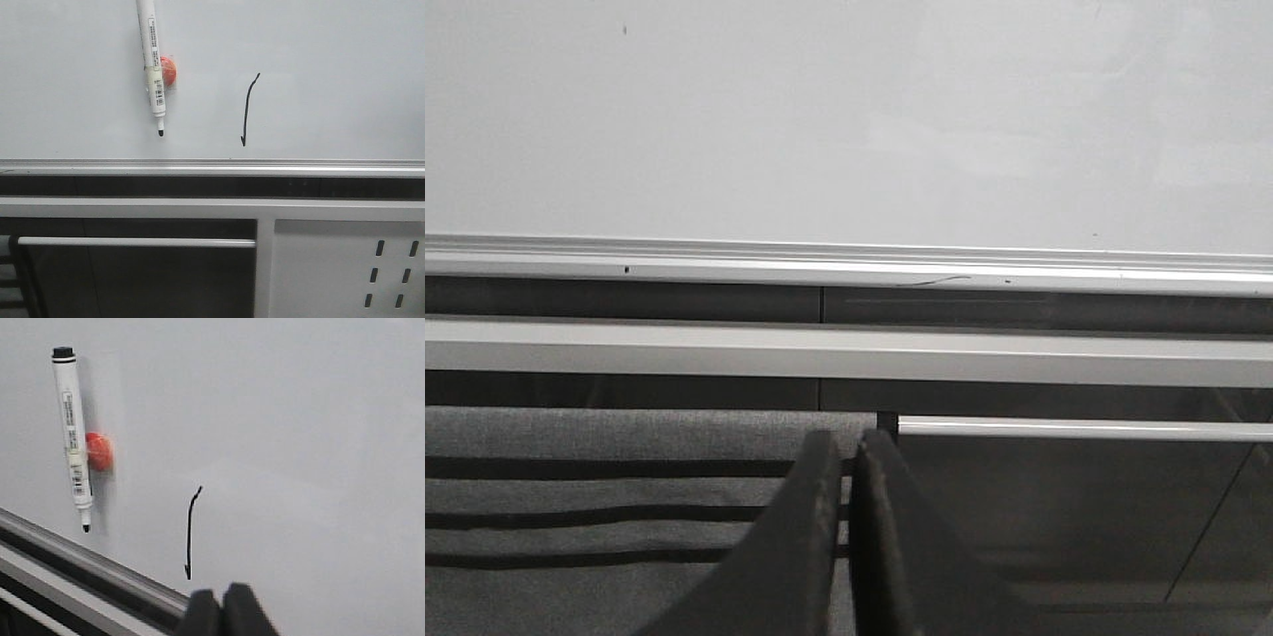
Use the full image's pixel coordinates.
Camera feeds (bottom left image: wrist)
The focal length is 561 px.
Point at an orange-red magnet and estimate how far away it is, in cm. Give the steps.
Position in the image: (99, 451)
Edges: (98, 433), (102, 471)
Size in pixels = √((102 − 98)² + (471 − 433)²) = 38 px
Physical size ≈ 2.8 cm
Distance from the camera = focal length × physical size / size in pixels = 561 × 2.8 / 38 = 41.3 cm
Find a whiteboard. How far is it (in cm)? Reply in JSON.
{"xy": [390, 386], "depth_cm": 26.4}
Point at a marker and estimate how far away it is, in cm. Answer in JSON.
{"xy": [71, 438], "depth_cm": 39.6}
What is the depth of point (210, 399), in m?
0.335
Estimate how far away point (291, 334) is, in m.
0.288
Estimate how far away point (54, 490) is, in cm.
47.0
